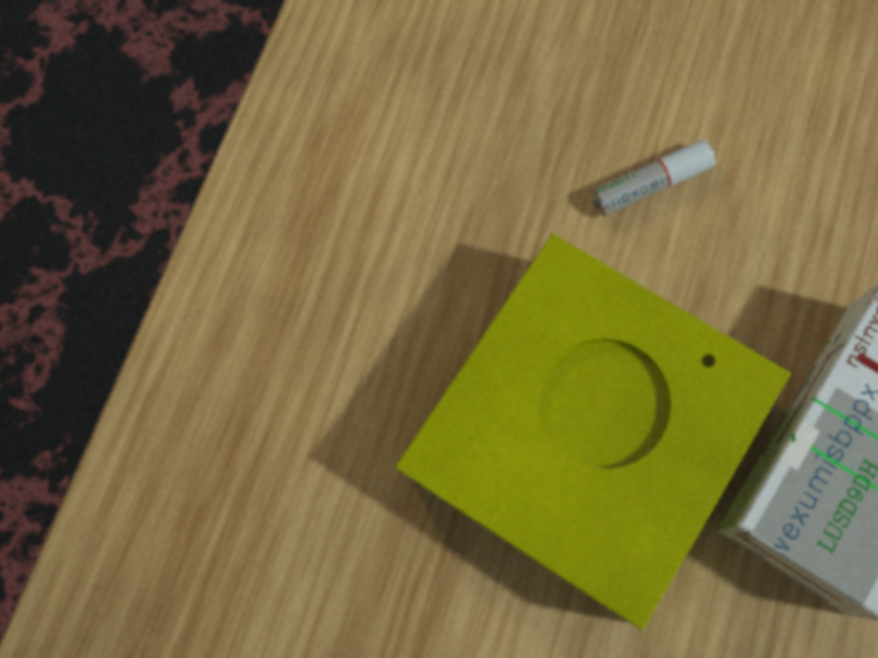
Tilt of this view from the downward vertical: 16 deg
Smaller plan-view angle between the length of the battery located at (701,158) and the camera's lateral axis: 24 deg
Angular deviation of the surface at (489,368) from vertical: 90 deg
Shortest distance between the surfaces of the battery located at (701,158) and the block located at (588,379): 1 inch
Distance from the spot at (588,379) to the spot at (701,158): 4 inches
